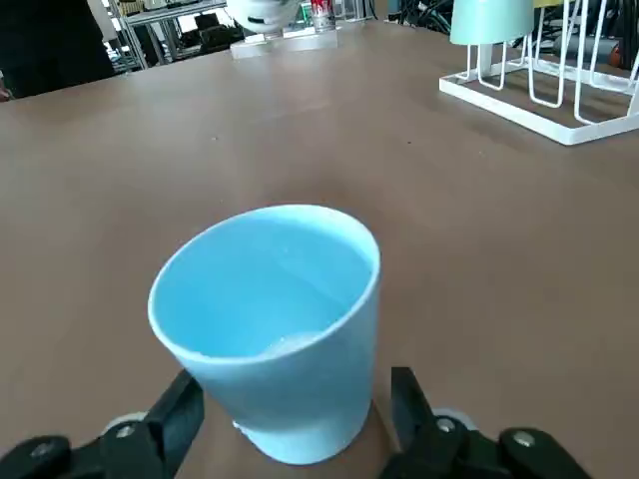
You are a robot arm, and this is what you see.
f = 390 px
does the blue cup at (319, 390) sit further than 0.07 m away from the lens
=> Yes.
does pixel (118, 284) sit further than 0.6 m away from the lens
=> No.
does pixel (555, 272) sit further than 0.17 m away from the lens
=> Yes.
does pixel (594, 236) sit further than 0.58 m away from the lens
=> No.
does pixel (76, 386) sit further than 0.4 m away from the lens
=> No.
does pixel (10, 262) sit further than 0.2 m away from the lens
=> Yes.
